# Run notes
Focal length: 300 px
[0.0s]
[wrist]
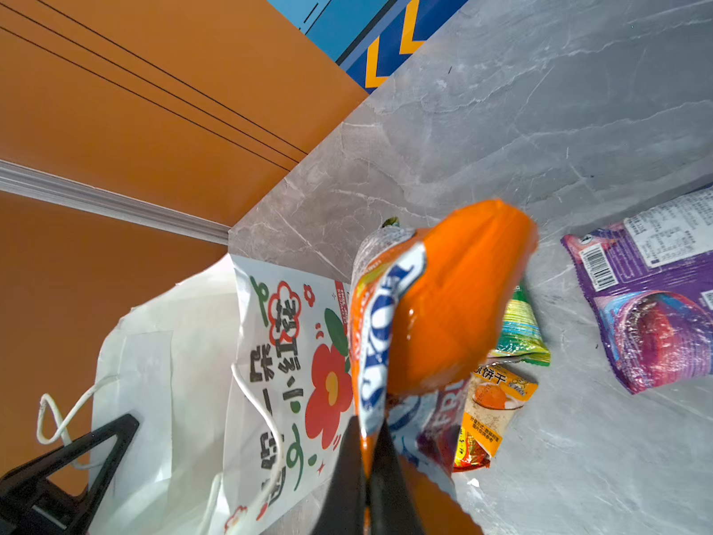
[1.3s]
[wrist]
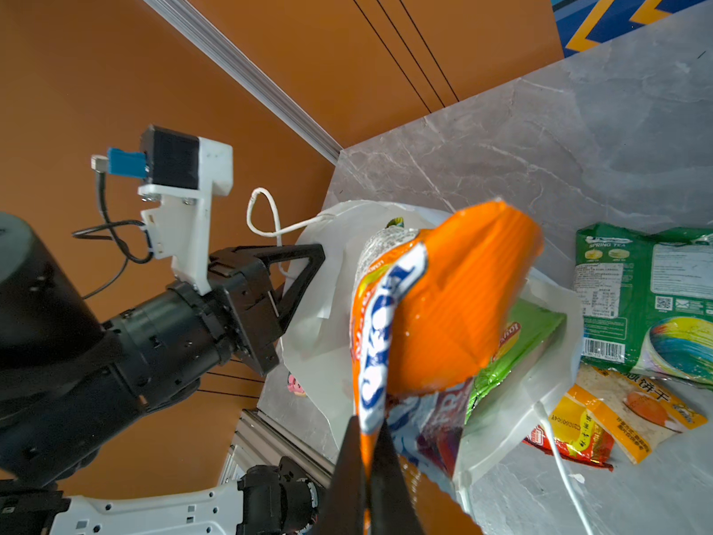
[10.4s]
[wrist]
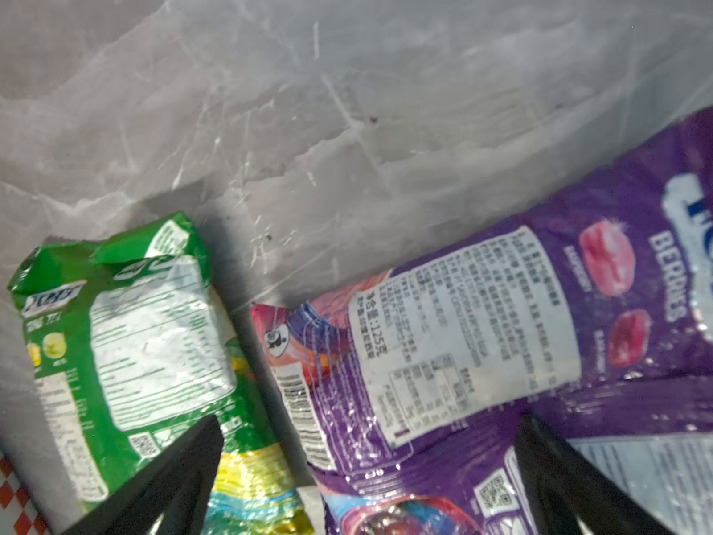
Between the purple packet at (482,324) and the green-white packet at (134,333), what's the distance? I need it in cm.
13.3
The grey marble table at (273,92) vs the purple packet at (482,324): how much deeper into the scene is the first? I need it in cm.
4.0
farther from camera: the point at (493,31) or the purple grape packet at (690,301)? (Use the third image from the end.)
point at (493,31)
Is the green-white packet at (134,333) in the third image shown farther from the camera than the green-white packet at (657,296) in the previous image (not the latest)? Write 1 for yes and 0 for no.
0
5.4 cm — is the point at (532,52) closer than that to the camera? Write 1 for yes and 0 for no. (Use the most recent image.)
0
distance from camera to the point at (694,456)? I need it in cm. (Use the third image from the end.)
21.6
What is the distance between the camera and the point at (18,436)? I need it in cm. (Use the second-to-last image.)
13.9
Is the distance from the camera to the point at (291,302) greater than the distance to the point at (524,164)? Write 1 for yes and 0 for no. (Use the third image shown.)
1
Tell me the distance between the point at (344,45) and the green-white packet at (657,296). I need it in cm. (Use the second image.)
65.7
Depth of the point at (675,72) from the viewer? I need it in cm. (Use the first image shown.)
25.6
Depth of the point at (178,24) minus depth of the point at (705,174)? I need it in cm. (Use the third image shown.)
5.7
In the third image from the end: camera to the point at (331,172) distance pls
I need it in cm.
60.3
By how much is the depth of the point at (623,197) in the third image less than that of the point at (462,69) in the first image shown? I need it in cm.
34.2
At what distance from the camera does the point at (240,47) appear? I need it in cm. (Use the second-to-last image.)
70.9
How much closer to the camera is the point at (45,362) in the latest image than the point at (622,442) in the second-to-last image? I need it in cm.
11.4
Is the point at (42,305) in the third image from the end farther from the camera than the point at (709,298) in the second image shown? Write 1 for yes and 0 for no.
1
